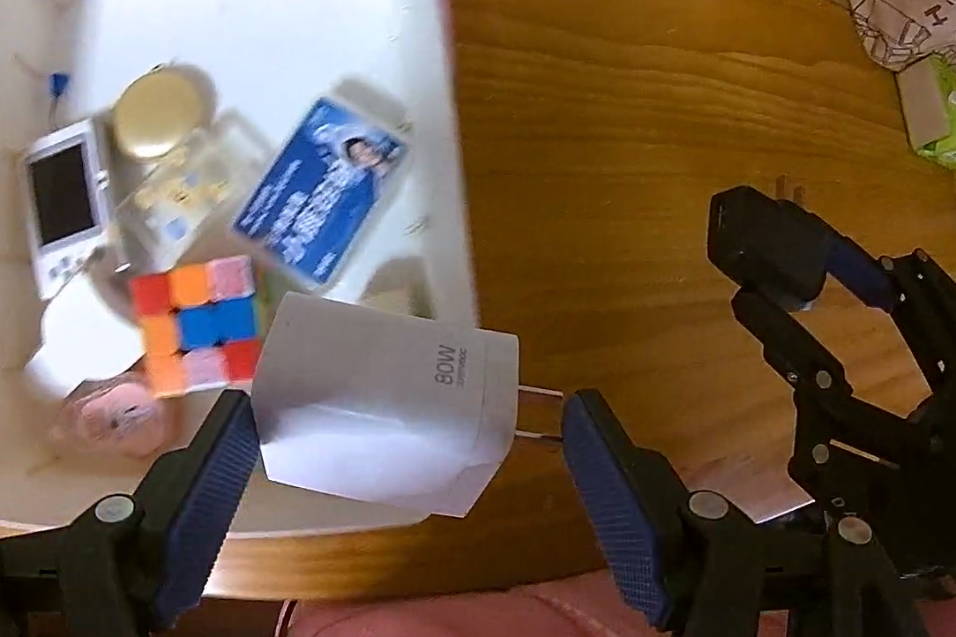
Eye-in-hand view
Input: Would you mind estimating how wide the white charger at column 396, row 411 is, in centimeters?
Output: 5.9 cm.
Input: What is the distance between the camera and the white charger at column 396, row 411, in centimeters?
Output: 11.1 cm.
